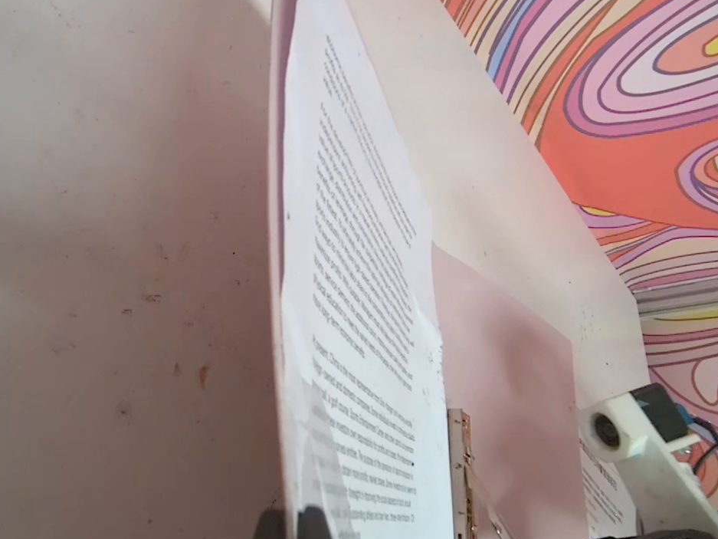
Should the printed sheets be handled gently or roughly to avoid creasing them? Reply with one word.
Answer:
Gently
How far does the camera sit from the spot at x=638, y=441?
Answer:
Roughly 32.8 cm
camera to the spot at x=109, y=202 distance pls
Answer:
Roughly 17.4 cm
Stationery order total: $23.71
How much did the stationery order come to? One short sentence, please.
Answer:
The stationery order came to $23.71.
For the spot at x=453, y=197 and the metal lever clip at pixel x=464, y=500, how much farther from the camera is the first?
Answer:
Roughly 10.0 cm
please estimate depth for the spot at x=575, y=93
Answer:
Roughly 63.8 cm
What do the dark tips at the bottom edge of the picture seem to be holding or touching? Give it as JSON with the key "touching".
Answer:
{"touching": "edge of a pink sheet or folder cover"}
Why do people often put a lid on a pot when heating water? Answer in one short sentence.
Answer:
A lid traps heat and steam, so the water boils faster.
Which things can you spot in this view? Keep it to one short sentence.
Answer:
I can see printed papers, a pink folder, a metal clip, a pale scuffed surface, a colourful swirly pattern and a white device with a dark round opening.
